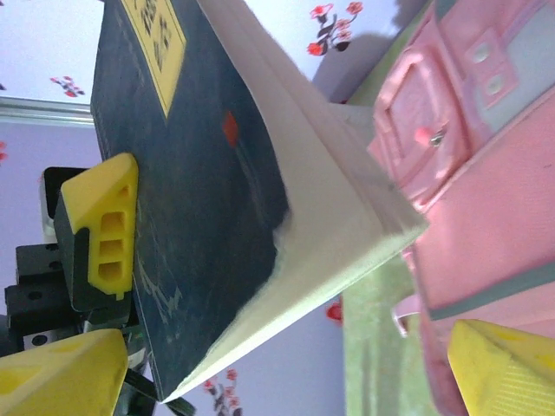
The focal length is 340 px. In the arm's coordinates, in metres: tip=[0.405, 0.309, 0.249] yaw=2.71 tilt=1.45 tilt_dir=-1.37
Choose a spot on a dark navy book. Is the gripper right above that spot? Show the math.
Dark navy book: at (172, 104)
Where the gripper would land: (286, 340)
Gap right in the image ≈ 0.009 m, after correcting for the viewing angle (in raw pixels, the point is left of the landing spot)
Gap up in the image ≈ 0.073 m
Image right, in the arm's axes = (cos(yaw), sin(yaw)) = (cos(2.71), sin(2.71)) = (-0.908, 0.418)
Image up, in the arm's axes = (-sin(yaw), cos(yaw)) = (-0.418, -0.908)
Move = gap right * image right + gap up * image up = 0.009 * (-0.908, 0.418) + 0.073 * (-0.418, -0.908) = (-0.039, -0.063) m
New position = tip + move = (0.405, 0.309) + (-0.039, -0.063) = (0.366, 0.246) m
Length of the move = sqrt((-0.039)^2 + (-0.063)^2) = 0.074 m
Lined up (within 0.02 m)? 0.074 >= 0.02, so no
